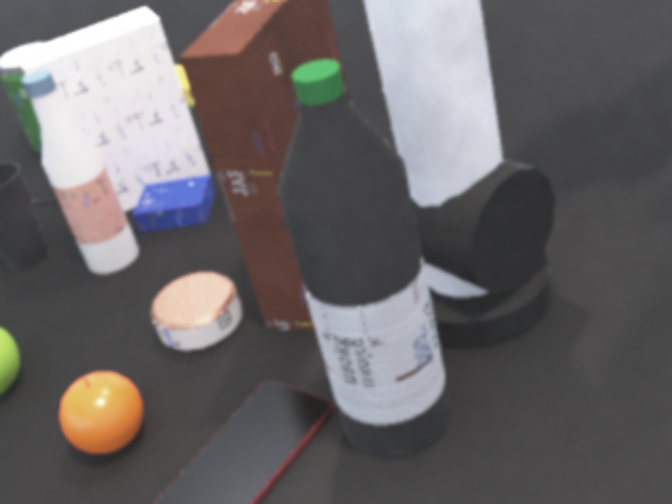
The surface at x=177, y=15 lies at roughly 1690 mm from the camera.
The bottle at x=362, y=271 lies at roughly 594 mm from the camera.
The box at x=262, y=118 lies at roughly 723 mm from the camera.
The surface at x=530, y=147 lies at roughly 1035 mm from the camera.
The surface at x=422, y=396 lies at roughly 671 mm from the camera.
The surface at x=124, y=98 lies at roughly 1044 mm from the camera.
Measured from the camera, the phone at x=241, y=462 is 716 mm away.
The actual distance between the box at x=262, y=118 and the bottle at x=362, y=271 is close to 194 mm.
